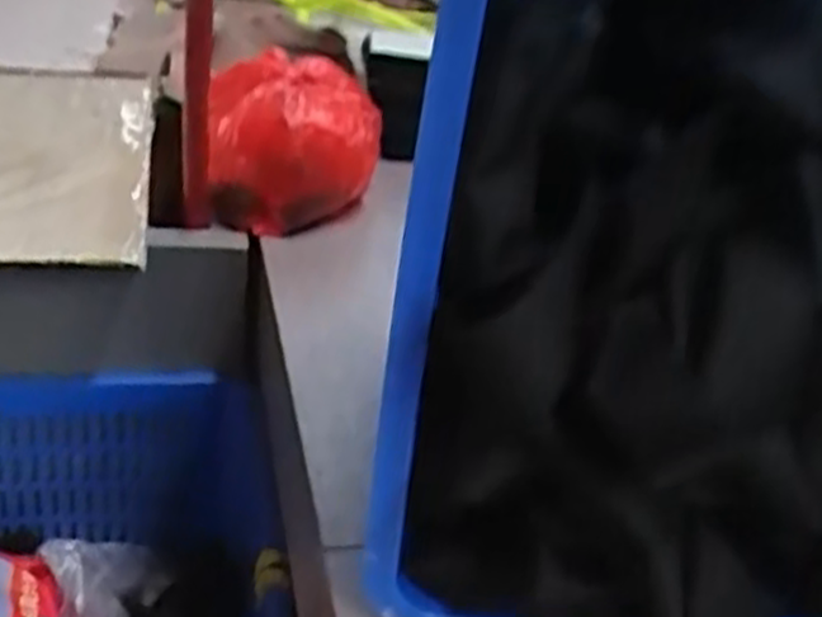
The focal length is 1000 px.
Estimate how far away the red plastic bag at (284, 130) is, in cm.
98.8
